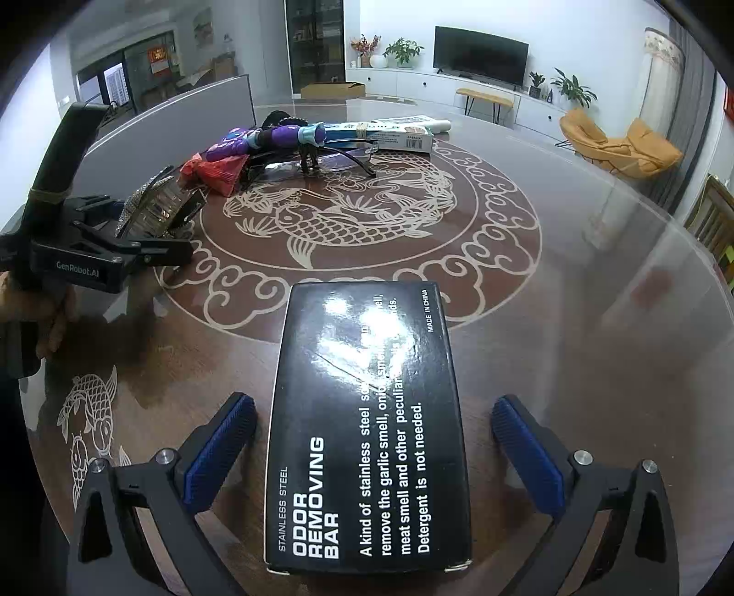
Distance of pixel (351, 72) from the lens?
Roughly 2177 millimetres.
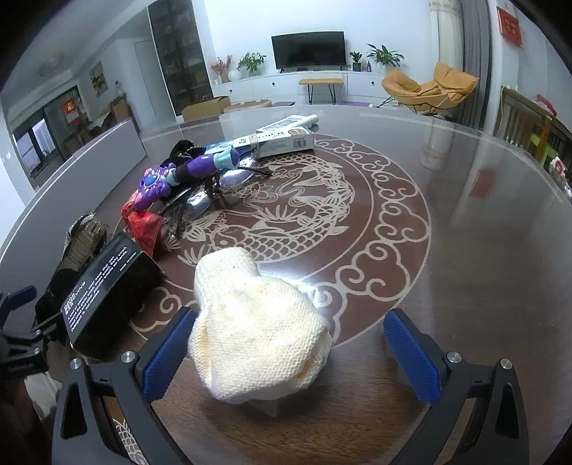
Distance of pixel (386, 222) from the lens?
Roughly 176 millimetres.
